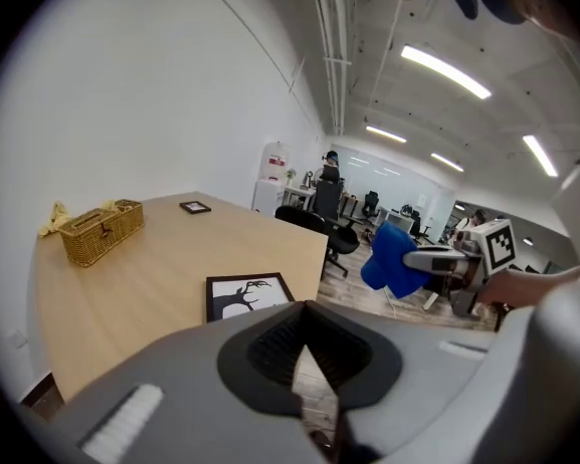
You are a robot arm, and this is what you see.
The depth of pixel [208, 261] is 42 cm.
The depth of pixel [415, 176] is 407 cm.
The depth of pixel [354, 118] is 401 cm.
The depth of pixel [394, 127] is 360 cm.
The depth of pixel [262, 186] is 183 cm.
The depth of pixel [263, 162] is 177 cm.
